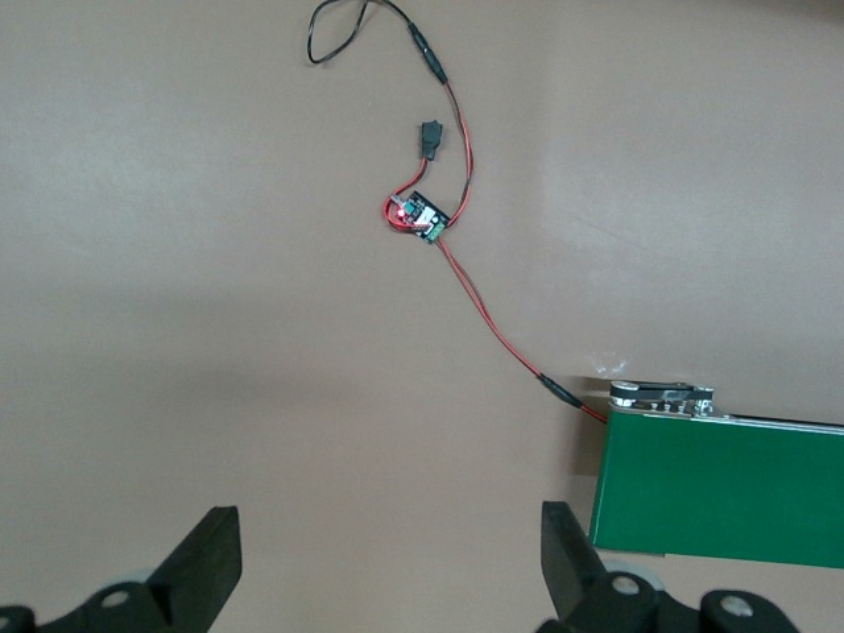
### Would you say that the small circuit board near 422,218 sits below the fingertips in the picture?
No.

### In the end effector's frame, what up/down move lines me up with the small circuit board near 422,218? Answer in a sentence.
The gripper should go 13.8 cm up.

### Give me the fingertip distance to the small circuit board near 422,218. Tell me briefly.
Estimated at 41.3 cm.

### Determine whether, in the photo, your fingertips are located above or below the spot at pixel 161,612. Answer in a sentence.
In the photo, the fingertips are above the spot at pixel 161,612.

